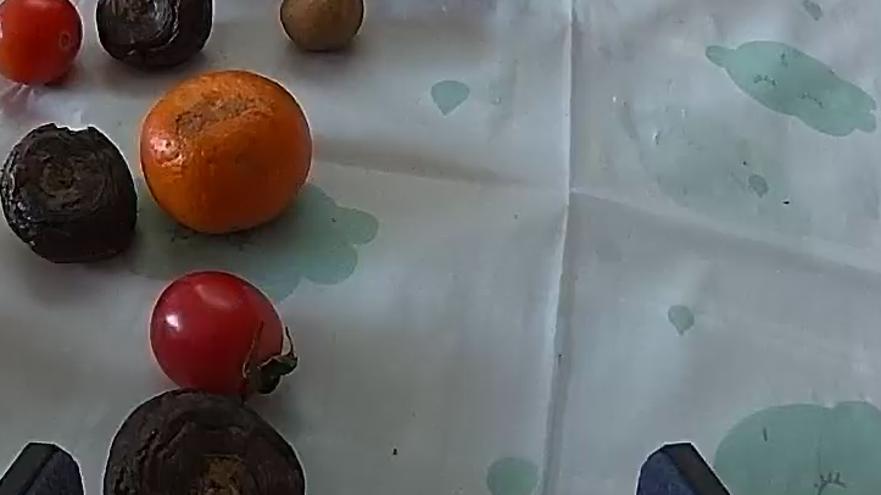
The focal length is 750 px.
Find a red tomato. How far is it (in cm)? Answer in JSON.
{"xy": [218, 333], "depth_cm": 15.0}
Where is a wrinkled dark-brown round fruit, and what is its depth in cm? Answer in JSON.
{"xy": [205, 487], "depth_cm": 12.8}
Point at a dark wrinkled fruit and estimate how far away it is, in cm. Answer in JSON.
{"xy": [157, 9], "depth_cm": 21.2}
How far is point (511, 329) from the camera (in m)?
0.177
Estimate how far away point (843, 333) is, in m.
0.179
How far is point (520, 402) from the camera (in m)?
0.167
